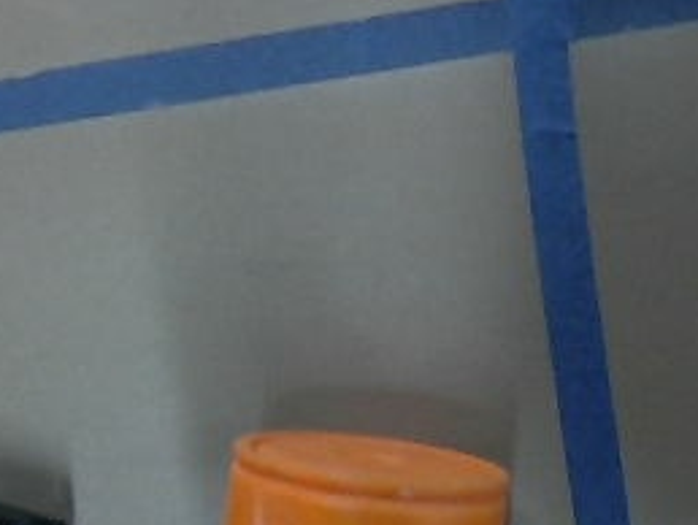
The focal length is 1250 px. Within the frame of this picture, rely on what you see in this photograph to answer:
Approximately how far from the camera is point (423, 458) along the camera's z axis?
209 millimetres

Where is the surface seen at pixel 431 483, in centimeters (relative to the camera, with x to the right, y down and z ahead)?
(1.2, 3.3, 18.8)

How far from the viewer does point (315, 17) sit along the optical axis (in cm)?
23.0

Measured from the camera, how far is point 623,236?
0.223 metres

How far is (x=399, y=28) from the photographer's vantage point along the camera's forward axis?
0.749 feet

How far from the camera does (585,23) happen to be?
0.225 meters

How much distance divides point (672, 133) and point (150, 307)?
9.9 cm

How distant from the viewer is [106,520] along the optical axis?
0.233 metres

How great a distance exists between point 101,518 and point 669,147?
124mm

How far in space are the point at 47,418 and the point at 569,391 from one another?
97 mm

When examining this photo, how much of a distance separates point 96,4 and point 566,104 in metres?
0.087

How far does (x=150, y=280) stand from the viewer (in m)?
0.233

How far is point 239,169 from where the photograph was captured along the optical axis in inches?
9.12

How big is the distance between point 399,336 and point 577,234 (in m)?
0.037

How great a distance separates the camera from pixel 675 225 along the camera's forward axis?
222mm

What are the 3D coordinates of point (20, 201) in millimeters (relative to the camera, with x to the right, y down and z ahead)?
(-60, -11, 236)

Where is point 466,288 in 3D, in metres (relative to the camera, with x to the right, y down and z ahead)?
(0.021, 0.005, 0.226)

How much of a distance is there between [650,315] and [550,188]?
0.029 metres
